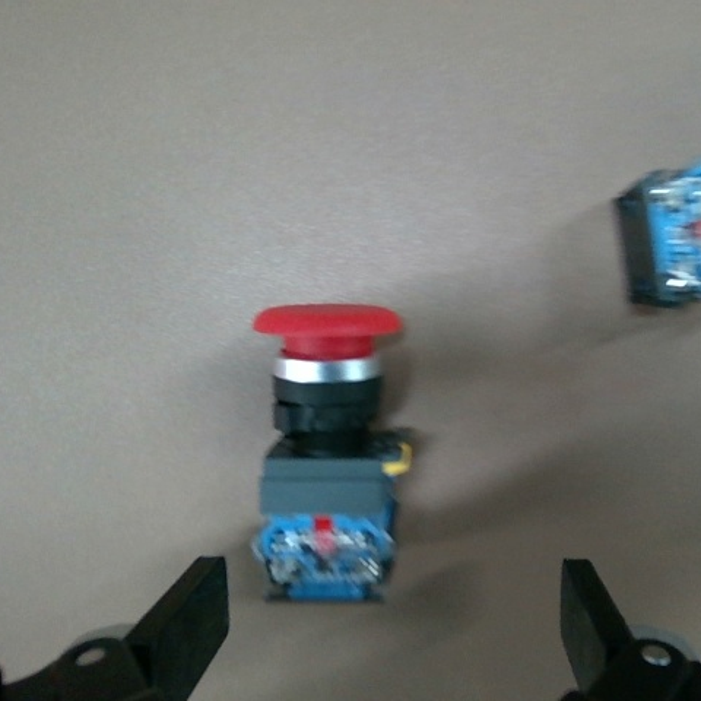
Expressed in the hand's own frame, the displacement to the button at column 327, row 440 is 1.7 cm left, 4.1 cm up and 1.2 cm back.
